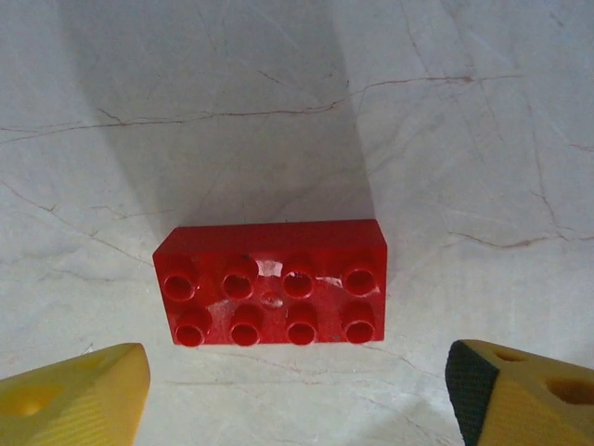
### From fingertips to the red studded plastic brick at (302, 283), what's the distance? Say it as you would aloud.
two centimetres

